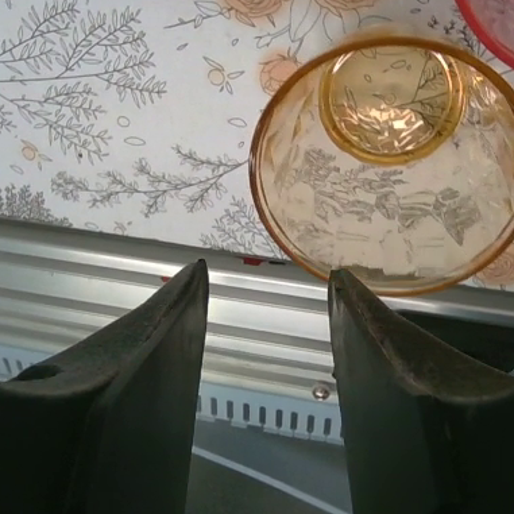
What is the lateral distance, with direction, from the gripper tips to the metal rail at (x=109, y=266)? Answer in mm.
Maybe 96 mm left.
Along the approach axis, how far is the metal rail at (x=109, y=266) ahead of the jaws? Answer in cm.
It's 9.6 cm.
